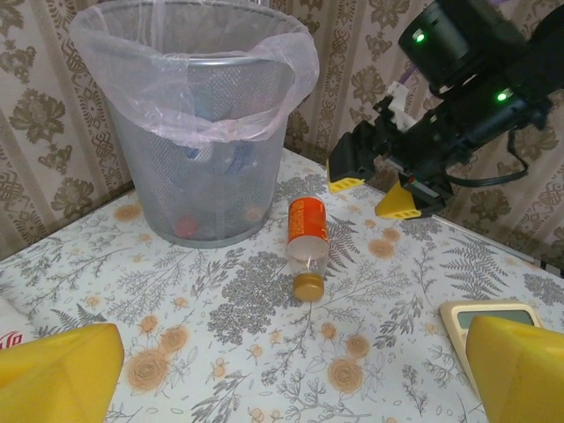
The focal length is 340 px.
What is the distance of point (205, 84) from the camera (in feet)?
1.077

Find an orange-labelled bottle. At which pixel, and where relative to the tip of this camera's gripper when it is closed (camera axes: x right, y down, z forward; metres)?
(307, 236), offset (0.028, -0.001, 0.375)

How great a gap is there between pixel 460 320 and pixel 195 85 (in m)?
0.415

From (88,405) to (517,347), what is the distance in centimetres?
9.9

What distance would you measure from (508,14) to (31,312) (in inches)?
28.70

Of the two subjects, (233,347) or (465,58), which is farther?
(233,347)

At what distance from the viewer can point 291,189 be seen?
0.638m

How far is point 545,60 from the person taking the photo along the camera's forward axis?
236mm

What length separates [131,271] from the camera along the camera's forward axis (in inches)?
18.41

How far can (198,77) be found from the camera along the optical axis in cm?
32.0

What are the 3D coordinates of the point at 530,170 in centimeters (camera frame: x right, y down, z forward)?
(40.0, -6.8, 55.5)

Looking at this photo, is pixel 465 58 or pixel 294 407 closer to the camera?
pixel 465 58

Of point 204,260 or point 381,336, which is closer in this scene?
point 381,336

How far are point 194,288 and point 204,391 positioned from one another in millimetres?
135

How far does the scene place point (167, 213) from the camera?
1.541 feet

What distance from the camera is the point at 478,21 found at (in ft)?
0.863

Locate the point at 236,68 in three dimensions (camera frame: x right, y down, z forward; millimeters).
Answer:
(-46, -136, 324)

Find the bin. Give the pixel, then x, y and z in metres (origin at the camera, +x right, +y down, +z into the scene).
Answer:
[211,189], at (-0.093, -0.028, 0.435)

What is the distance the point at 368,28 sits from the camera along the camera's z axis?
58.2cm
